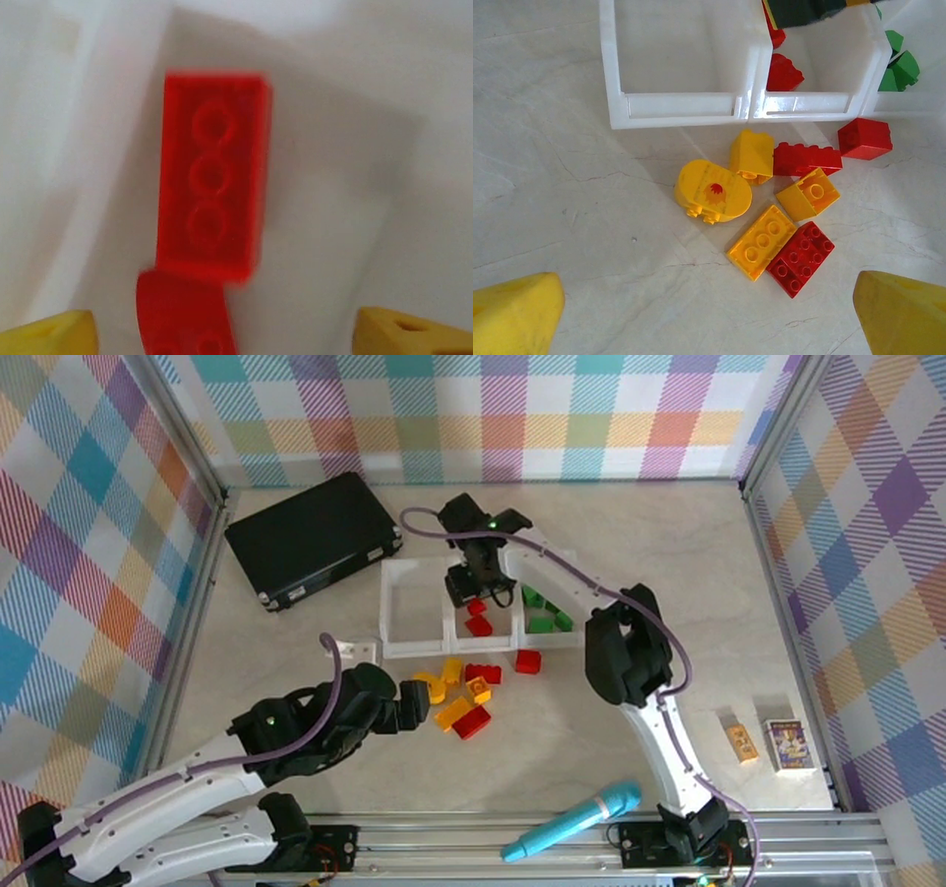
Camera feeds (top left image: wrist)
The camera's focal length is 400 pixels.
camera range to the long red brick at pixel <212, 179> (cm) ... 11.9
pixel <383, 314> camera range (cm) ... 8.6
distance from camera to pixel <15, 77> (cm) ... 14.4
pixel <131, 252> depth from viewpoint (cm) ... 15.1
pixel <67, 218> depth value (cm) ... 15.0
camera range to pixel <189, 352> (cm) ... 13.7
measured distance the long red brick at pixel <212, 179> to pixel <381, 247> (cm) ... 7.6
